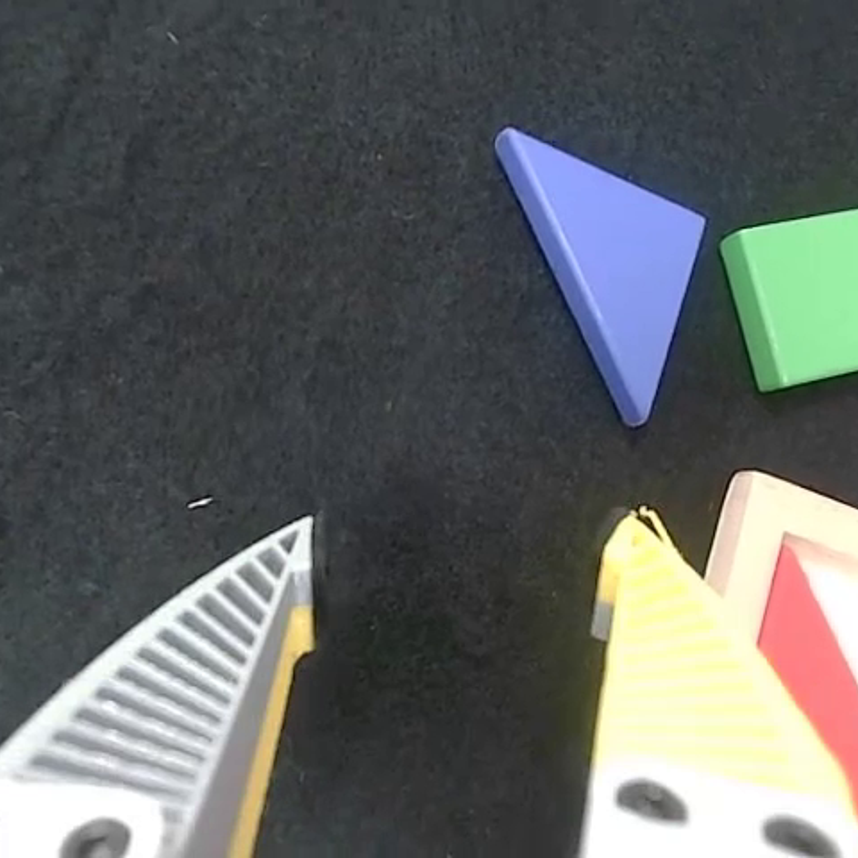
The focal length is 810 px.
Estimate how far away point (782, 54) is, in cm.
18.9
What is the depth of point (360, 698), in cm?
15.1
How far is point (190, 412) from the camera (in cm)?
15.2
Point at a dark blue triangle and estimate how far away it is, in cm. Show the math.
Position in the image: (614, 269)
Edge pixels: (558, 284), (701, 215)
Apparent size = sqrt((701 - 558)^2 + (284 - 215)^2) = 159 px
Physical size: about 3.5 cm
Depth = focal length * physical size / apparent size = 810 * 3.5 / 159 = 17.8 cm
